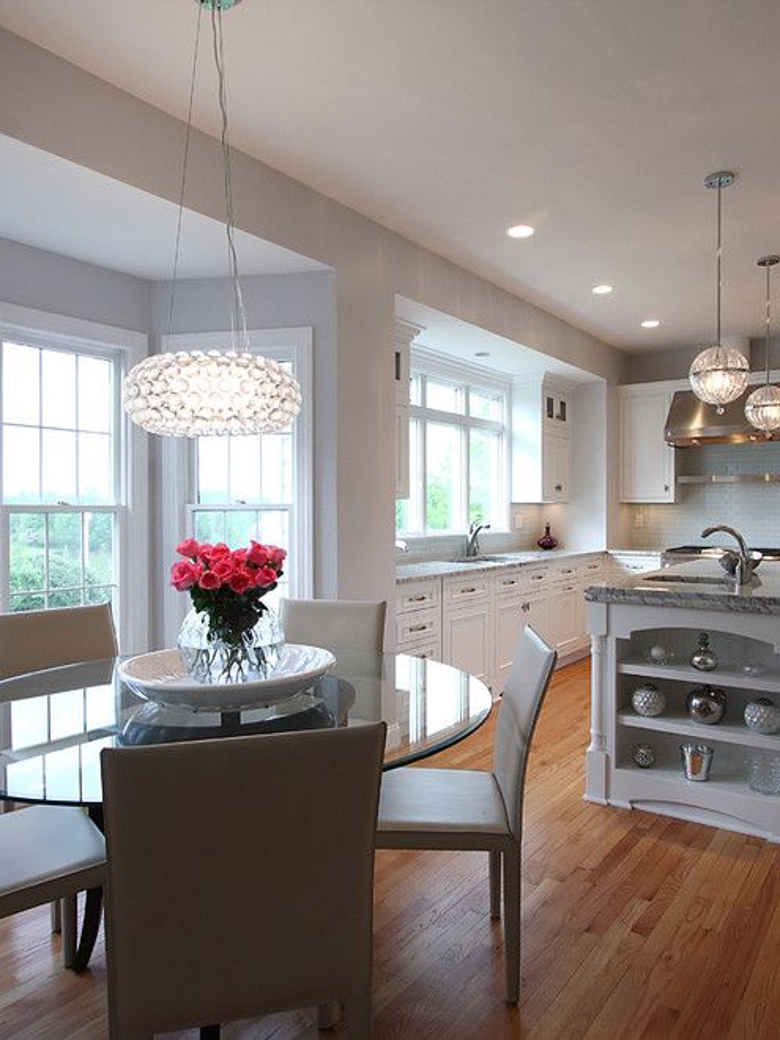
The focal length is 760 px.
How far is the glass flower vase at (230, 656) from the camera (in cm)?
203.7
